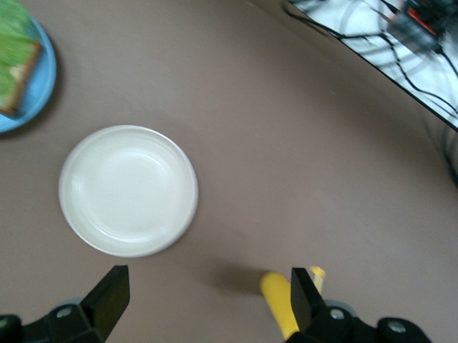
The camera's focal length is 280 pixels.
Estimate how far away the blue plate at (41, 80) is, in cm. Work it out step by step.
True size ≈ 13.7 cm
Edges: (18, 127), (47, 35)
Size in pixels = sqrt((47 - 18)^2 + (127 - 35)^2) = 96 px
Distance = focal length * true size / size in pixels = 280 * 13.7 / 96 = 40.0 cm
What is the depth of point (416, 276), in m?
0.520
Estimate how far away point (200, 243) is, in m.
0.460
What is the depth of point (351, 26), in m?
0.485
